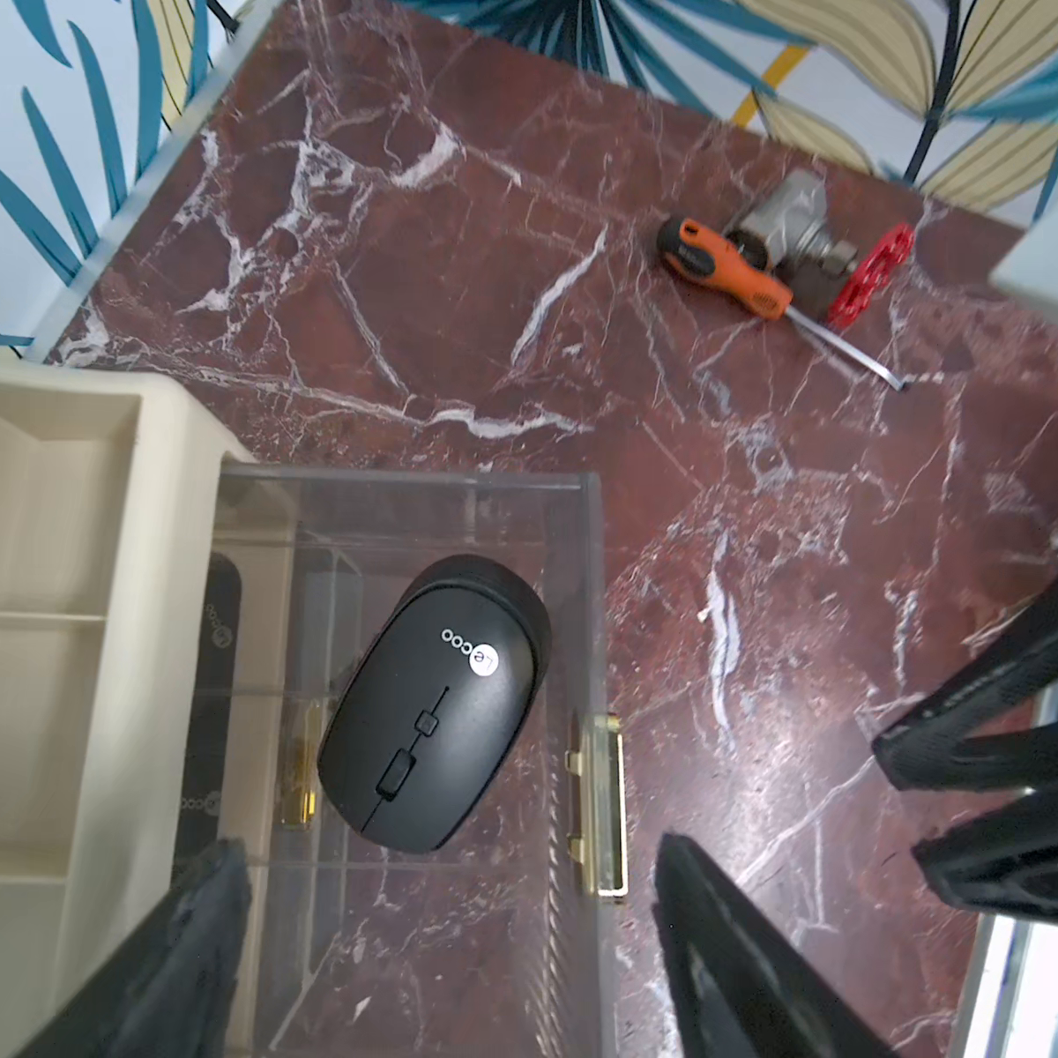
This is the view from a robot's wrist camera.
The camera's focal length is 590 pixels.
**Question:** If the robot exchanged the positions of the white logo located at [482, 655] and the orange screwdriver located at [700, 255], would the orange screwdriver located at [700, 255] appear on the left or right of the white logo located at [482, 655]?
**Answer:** left

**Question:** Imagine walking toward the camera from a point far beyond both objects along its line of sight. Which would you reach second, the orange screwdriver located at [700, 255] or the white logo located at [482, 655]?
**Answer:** the white logo

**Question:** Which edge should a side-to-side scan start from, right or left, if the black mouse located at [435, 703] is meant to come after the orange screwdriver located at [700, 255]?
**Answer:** right

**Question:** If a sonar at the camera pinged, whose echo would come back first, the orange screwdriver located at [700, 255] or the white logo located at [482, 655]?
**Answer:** the white logo

